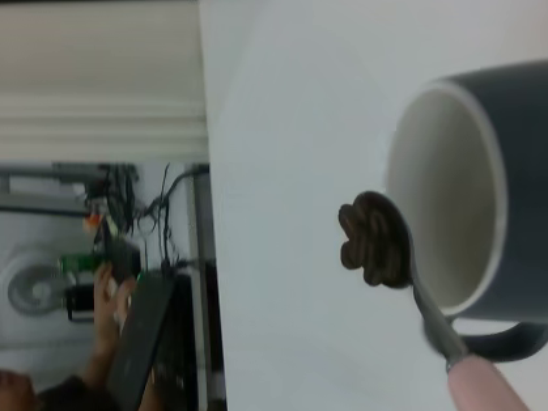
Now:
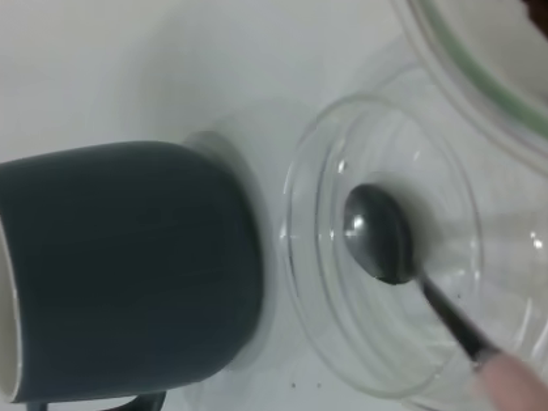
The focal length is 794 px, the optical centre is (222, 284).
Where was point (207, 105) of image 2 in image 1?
out of view
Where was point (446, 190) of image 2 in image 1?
out of view
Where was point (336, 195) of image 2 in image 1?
out of view
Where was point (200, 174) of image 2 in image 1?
out of view
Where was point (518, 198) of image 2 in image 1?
out of view
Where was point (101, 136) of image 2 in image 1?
[471, 57]
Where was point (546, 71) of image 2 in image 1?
out of view
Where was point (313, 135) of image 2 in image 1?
out of view
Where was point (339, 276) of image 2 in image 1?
out of view
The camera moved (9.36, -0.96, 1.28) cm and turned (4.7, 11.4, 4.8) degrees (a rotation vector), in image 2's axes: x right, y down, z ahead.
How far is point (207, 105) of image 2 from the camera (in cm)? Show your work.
Match in image 1: out of view, so can't triangulate
Estimated depth ≈ 29.9 cm
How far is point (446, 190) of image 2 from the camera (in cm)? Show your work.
Match in image 1: out of view, so can't triangulate
Estimated depth ≈ 19.8 cm
